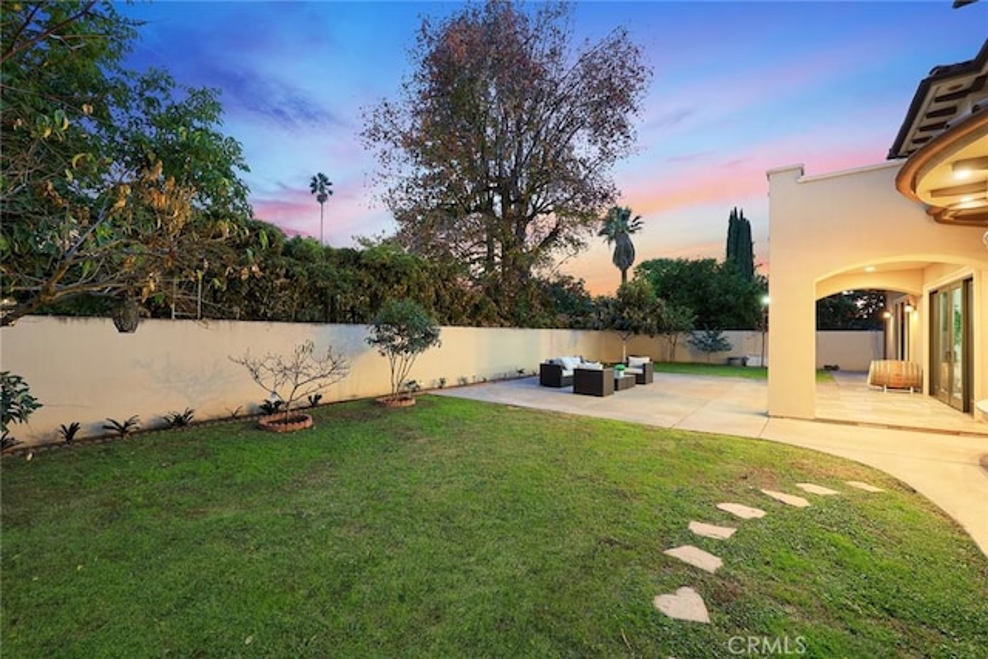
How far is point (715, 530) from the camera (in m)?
3.334
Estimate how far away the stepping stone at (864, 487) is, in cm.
435.9
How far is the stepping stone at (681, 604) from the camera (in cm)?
239.5
